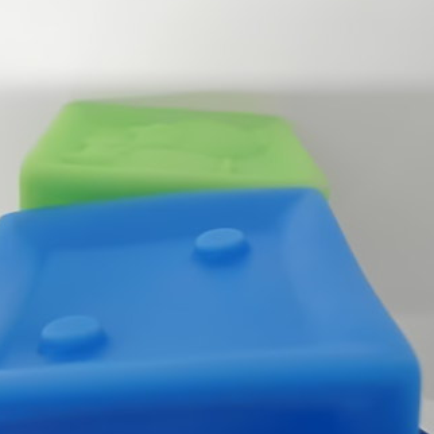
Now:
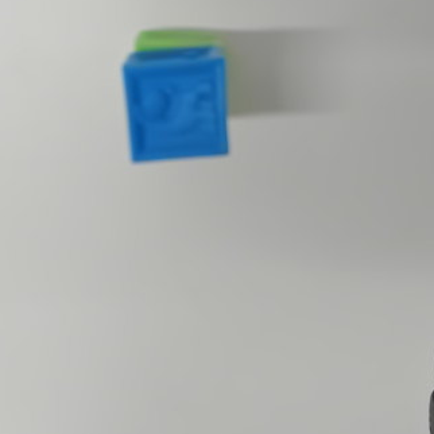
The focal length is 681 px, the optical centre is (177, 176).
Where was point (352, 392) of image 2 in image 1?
out of view
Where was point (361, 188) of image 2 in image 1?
out of view
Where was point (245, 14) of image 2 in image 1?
[362, 55]
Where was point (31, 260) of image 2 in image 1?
out of view
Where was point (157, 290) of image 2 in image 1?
out of view
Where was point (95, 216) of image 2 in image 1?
out of view
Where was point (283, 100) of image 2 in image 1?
out of view
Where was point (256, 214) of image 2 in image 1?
out of view
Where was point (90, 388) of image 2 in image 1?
out of view
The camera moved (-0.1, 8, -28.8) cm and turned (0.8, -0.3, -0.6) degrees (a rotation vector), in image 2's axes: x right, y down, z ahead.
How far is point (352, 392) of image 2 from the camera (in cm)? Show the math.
Same point in image 1: out of view, so can't triangulate
Estimated depth: about 52.3 cm
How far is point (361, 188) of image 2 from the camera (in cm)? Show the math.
Same point in image 1: out of view, so can't triangulate
Estimated depth: about 47.6 cm
